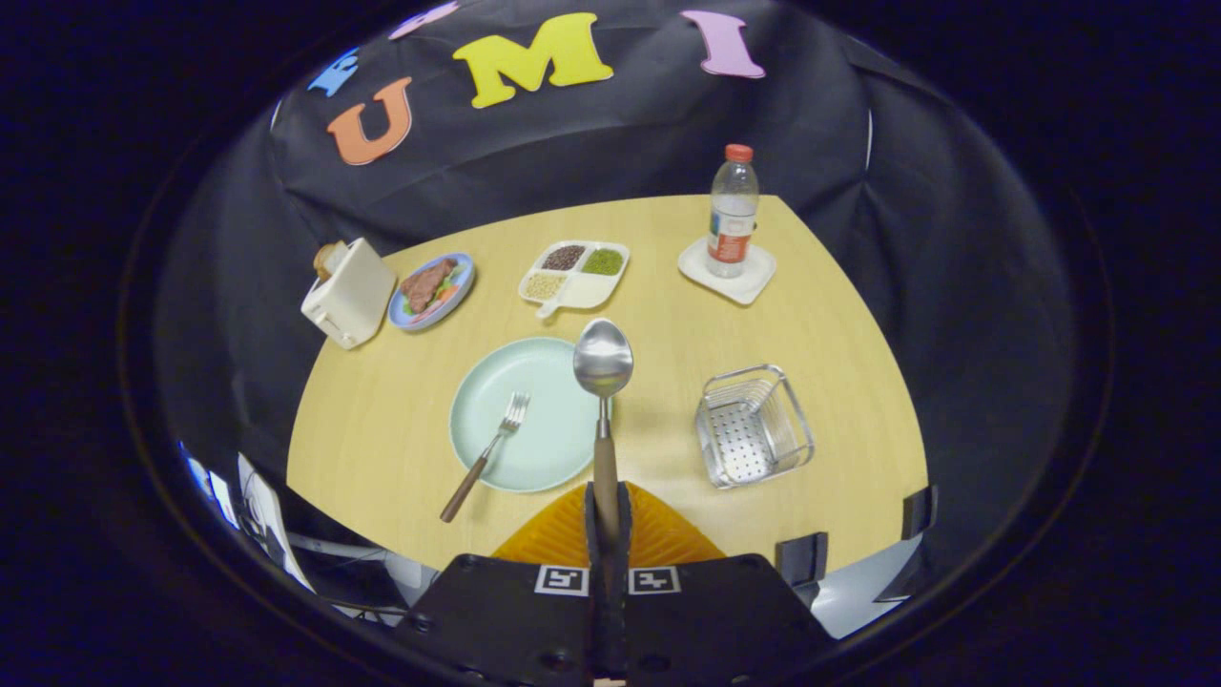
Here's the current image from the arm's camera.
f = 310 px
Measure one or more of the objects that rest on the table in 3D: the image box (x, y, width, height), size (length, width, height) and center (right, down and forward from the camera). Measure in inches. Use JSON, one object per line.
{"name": "white divided dish", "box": [519, 240, 111, 79], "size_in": [6.4, 5.5, 0.7], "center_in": [-2.4, -4.2, 18.6]}

